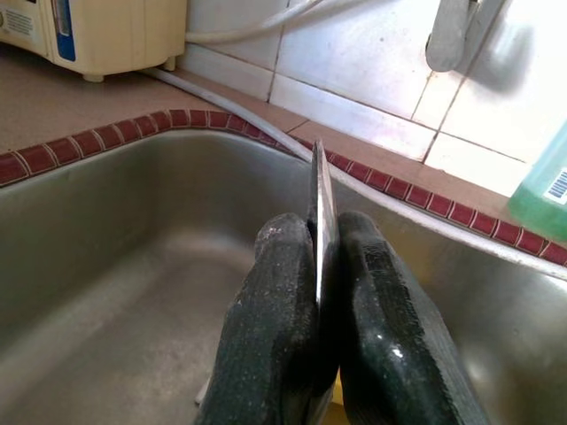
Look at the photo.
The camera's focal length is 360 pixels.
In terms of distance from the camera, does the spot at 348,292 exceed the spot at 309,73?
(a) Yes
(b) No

(b) No

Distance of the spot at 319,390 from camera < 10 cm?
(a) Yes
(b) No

(a) Yes

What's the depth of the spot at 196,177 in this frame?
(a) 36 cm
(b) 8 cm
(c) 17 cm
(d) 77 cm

(a) 36 cm

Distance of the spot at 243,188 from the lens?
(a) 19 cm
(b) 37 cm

(b) 37 cm

